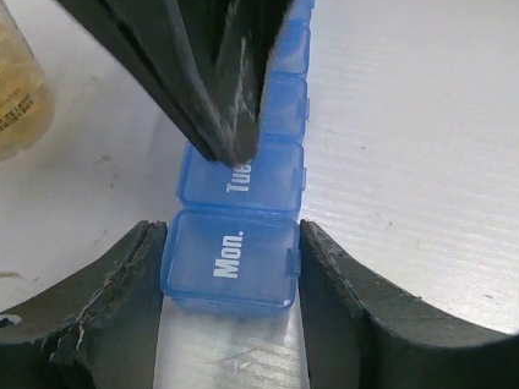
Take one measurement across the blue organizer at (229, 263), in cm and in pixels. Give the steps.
Actual size ≈ 2.9 cm
Edges: (226, 313), (234, 215)
Size in pixels = √((234 − 226)² + (313 − 215)²) = 98 px
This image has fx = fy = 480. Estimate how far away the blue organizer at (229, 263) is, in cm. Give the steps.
Distance = focal length × actual size / size in pixels = 480 × 2.9 / 98 = 14.2 cm
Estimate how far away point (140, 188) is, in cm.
17.9
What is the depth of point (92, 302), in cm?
8.4
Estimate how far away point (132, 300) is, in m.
0.098
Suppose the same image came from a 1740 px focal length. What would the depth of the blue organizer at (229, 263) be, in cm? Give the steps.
Distance = focal length × actual size / size in pixels = 1740 × 2.9 / 98 = 51.5 cm
